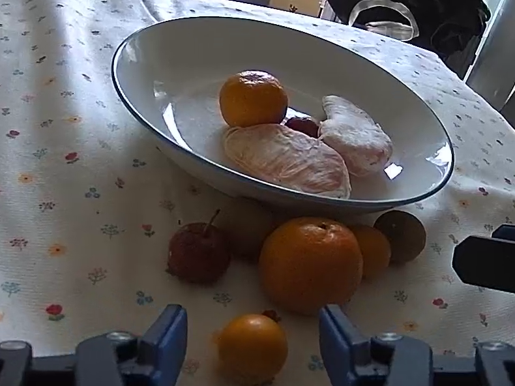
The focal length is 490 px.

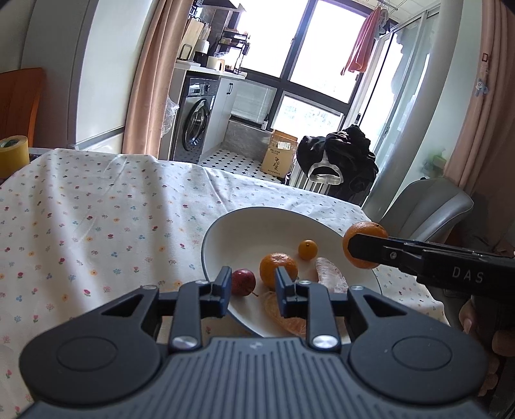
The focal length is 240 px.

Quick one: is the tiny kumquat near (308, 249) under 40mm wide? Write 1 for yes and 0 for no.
1
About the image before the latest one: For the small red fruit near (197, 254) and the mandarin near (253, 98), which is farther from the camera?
the mandarin
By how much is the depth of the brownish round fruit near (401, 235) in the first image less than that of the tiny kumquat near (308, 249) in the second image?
58mm
